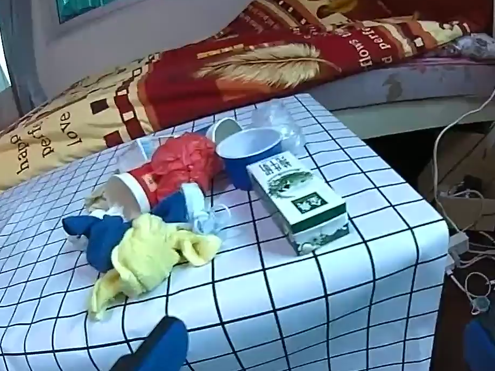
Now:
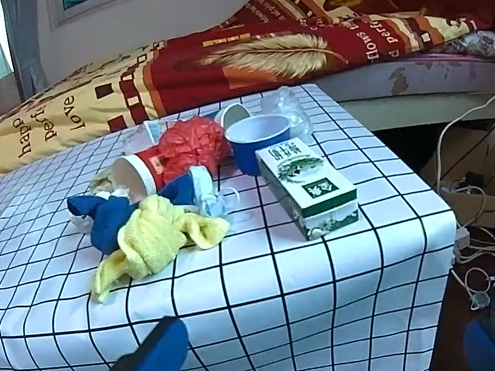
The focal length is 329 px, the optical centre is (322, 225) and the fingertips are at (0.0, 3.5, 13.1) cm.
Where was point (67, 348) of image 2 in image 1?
[67, 364]
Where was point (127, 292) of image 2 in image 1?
[123, 310]
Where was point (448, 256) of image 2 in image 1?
[442, 265]
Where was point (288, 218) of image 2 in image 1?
[280, 233]
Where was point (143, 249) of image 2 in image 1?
[136, 268]
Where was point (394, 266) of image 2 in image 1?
[386, 278]
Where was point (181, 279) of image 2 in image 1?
[175, 296]
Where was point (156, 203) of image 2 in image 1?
[148, 222]
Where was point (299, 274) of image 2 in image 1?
[290, 290]
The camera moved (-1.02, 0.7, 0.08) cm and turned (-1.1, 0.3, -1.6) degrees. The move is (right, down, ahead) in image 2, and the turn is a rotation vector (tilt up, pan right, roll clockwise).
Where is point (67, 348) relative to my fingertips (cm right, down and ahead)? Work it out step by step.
Same point in image 1: (67, 364)
Lens distortion: too large to triangulate
Depth by eye ≈ 22.3 cm
Right of the camera ≈ -23.8 cm
Down from the camera ≈ 11.4 cm
Offset = (right, down, depth) − fingertips = (-23.8, 11.4, 22.3) − (0.0, 3.5, 13.1) = (-23.8, 7.9, 9.2) cm
Between the fingers? no
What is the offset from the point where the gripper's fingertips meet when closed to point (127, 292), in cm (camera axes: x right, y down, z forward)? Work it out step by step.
Same point in image 1: (123, 310)
Lens distortion: too large to triangulate
Depth by eye ≈ 25.2 cm
Right of the camera ≈ -17.4 cm
Down from the camera ≈ 6.0 cm
Offset = (right, down, depth) − fingertips = (-17.4, 6.0, 25.2) − (0.0, 3.5, 13.1) = (-17.4, 2.5, 12.1) cm
Between the fingers? no
